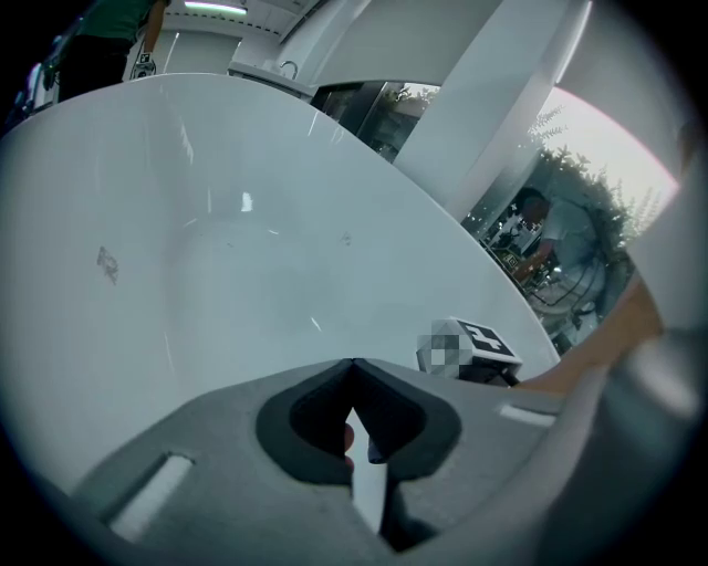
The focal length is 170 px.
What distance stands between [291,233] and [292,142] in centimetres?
37.0

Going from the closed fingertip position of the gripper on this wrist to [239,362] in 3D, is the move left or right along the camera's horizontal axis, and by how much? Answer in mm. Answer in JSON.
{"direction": "left", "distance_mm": 279}

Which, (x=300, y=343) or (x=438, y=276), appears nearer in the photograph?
(x=438, y=276)

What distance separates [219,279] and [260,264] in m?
0.140

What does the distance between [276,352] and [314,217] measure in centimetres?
42.6

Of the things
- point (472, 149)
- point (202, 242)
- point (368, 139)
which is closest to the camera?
point (472, 149)

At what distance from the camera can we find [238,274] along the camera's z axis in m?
0.464

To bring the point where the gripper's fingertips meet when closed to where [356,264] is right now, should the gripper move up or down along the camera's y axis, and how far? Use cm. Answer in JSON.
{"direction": "up", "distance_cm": 9.3}

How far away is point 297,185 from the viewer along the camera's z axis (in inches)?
21.90

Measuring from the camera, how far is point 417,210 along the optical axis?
1.003ft

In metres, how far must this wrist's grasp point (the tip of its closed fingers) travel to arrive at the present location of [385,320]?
0.256

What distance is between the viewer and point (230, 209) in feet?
1.773

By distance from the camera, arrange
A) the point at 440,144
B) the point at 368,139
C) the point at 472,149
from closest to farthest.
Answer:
the point at 472,149, the point at 440,144, the point at 368,139

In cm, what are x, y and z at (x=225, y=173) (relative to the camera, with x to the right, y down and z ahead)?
(-48.2, -40.5, 47.1)

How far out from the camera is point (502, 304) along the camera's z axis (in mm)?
199

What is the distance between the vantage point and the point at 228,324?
14.52 inches

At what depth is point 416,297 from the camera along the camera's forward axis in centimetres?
30.8

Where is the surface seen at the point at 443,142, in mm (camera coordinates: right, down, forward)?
(215, -335, 305)

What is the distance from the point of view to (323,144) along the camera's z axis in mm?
497

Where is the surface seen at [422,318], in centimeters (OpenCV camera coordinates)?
(12.9, 7.2, 29.7)

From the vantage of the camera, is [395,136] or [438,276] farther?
[395,136]

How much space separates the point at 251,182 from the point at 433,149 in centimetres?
63.0

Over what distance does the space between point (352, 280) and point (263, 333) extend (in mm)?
272

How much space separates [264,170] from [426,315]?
0.727 meters

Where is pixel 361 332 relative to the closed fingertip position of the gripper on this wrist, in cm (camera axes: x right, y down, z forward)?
(1.1, 7.3, 28.9)

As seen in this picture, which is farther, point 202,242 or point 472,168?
point 202,242

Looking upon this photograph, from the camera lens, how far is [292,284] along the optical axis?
521mm
